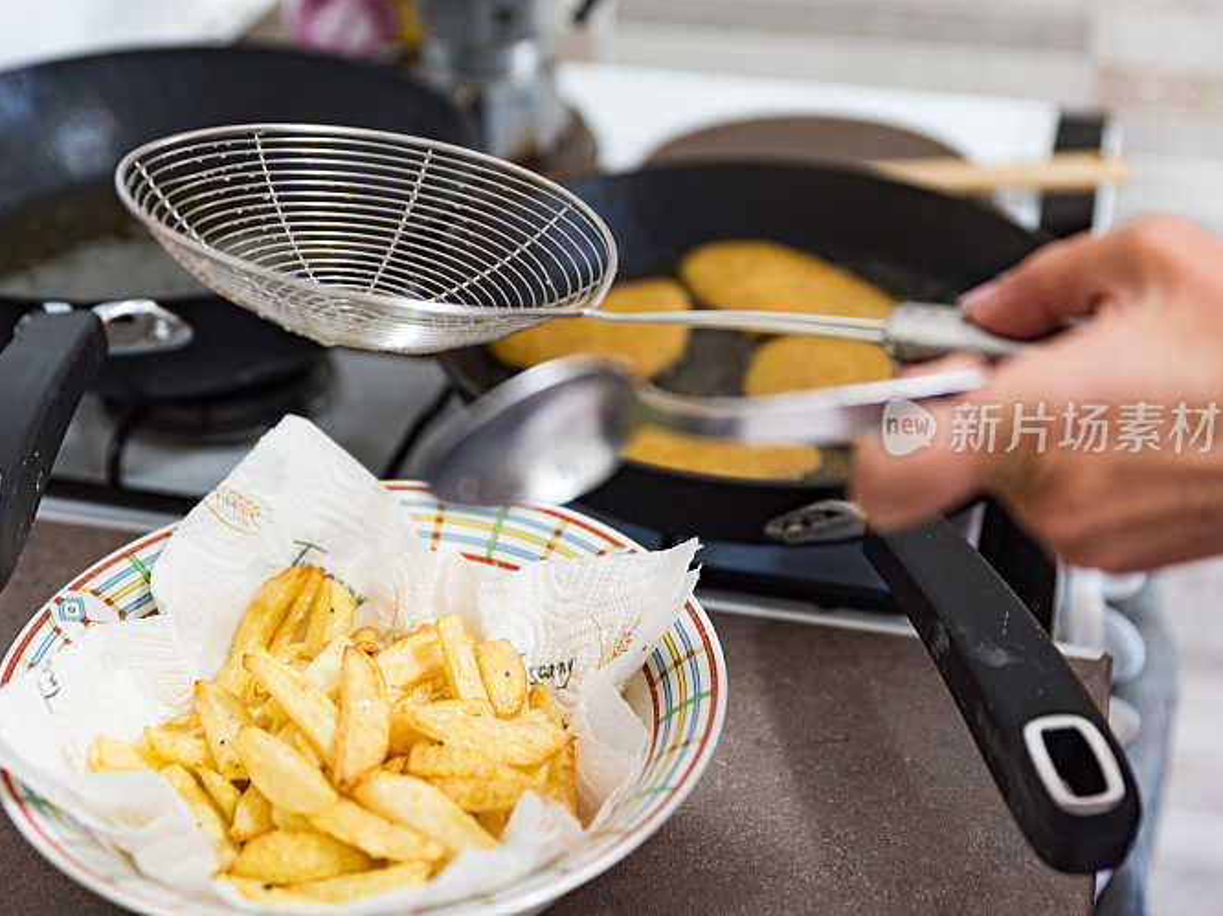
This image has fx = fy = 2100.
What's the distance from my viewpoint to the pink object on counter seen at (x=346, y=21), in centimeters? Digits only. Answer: 134.9
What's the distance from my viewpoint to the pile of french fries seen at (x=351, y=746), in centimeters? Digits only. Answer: 70.2
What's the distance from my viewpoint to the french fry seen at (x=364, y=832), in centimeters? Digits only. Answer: 69.0
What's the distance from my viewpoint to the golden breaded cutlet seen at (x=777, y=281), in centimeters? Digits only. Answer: 108.8
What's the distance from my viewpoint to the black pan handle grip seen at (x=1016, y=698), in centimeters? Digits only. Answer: 71.5
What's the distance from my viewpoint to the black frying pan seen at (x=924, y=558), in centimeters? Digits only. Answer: 77.7
